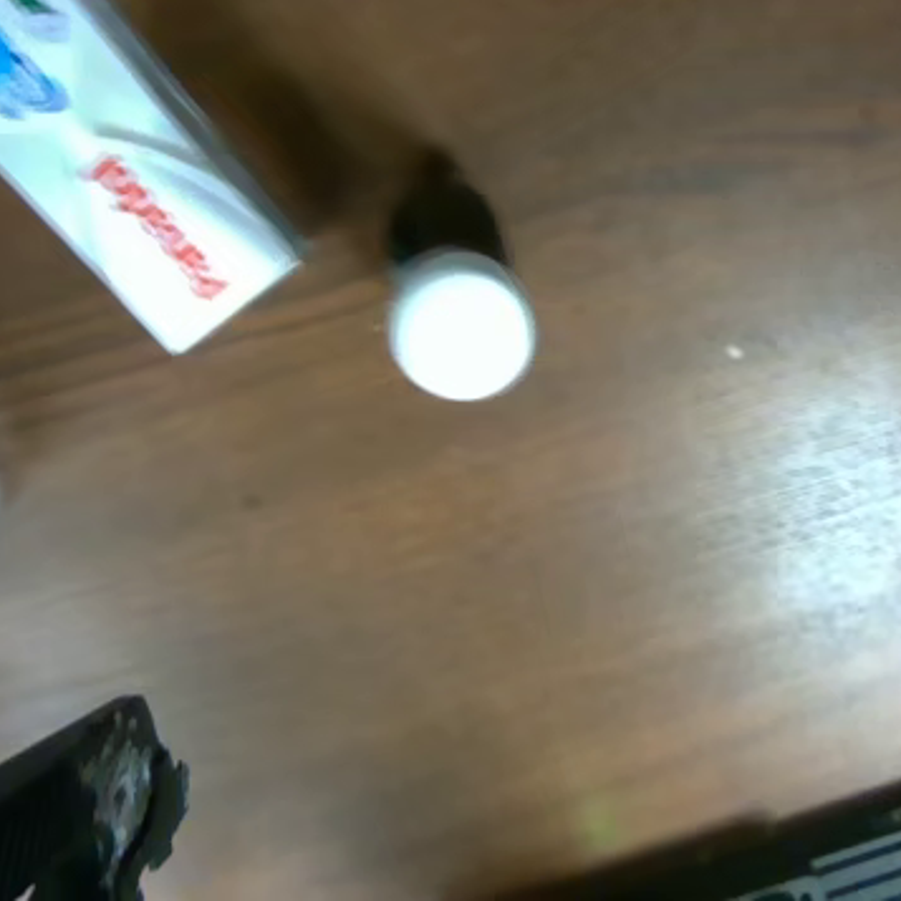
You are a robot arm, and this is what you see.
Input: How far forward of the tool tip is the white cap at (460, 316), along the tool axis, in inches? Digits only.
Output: 3.7
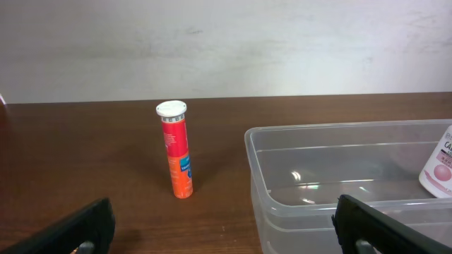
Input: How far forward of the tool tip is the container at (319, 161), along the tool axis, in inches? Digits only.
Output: 7.8
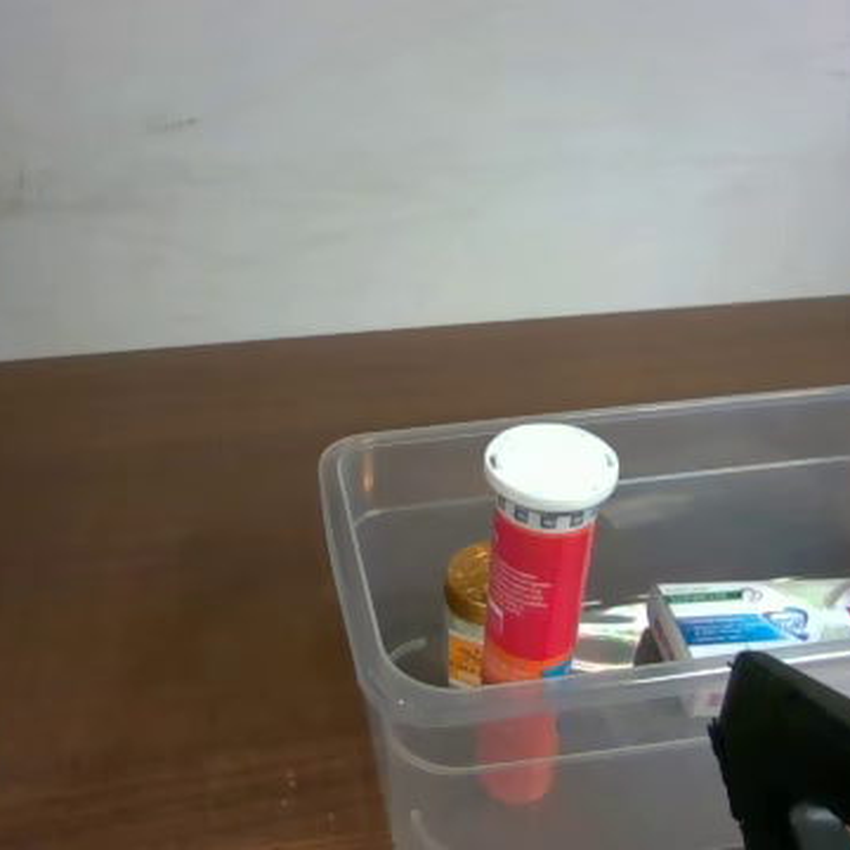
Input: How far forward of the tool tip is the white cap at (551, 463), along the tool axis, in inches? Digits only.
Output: 4.2
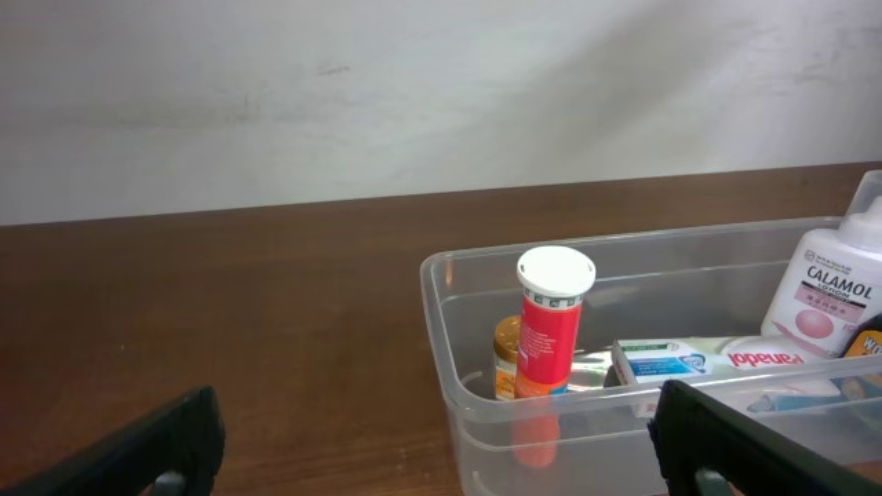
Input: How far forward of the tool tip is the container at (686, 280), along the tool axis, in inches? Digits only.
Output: 8.6
